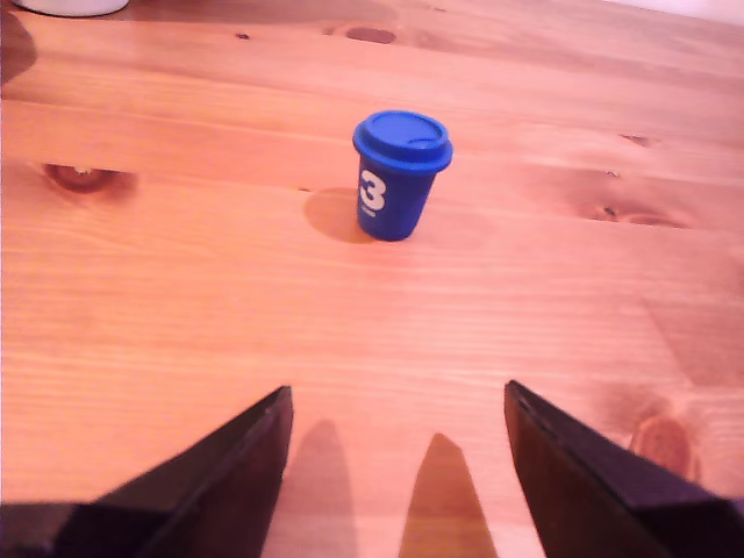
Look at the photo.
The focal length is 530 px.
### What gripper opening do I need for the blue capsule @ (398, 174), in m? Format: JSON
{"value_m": 0.029}

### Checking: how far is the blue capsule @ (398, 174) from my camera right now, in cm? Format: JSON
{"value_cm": 18.0}

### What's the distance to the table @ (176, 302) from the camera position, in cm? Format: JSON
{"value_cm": 16.7}

